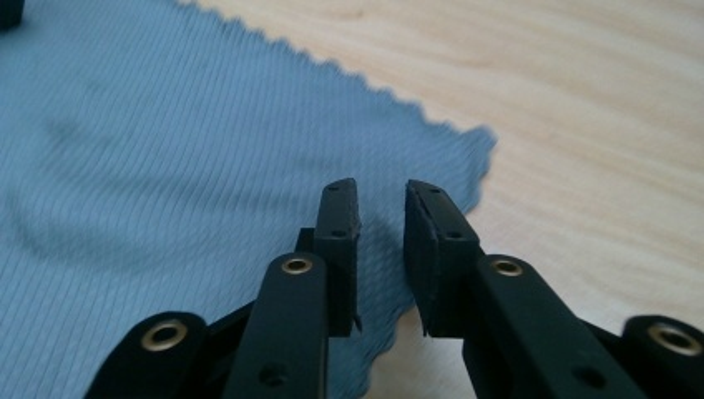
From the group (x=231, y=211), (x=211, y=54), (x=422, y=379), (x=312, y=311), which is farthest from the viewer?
(x=211, y=54)

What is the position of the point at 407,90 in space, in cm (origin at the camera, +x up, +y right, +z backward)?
(4.5, 2.4, -14.8)

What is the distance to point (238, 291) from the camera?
0.09 metres

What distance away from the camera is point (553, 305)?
0.198 ft

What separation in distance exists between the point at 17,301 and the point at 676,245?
195 millimetres

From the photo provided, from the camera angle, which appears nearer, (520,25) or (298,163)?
(298,163)

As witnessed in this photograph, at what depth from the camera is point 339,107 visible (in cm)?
14.3

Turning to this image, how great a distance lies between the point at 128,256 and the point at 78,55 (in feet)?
0.37

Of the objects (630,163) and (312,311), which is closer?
(312,311)

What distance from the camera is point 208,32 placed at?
0.544ft

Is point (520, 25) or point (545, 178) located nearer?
point (545, 178)

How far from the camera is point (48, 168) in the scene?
123 mm

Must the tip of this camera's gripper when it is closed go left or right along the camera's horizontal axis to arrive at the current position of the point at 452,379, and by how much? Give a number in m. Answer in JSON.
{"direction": "right", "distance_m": 0.018}

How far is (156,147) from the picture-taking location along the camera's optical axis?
13.1 cm

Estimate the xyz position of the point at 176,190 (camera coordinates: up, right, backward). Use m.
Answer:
(0.003, -0.058, -0.121)

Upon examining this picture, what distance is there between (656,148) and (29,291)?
0.696 feet

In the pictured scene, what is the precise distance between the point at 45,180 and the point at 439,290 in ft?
0.43

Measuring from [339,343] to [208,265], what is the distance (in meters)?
0.04

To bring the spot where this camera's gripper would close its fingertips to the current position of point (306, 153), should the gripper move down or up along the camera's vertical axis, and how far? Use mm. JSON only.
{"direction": "up", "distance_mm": 25}

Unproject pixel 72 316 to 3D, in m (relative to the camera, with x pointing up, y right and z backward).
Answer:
(-0.028, -0.068, -0.088)

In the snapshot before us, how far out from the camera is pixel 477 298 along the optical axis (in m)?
0.07

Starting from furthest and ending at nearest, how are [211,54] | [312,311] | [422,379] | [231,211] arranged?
[211,54] → [231,211] → [422,379] → [312,311]

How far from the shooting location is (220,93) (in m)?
0.15

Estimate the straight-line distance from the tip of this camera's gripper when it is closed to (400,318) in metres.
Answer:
0.03

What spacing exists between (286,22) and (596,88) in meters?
0.14

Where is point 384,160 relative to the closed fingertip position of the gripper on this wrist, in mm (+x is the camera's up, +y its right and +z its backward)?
(23, 3, -18)

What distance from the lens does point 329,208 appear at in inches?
3.42
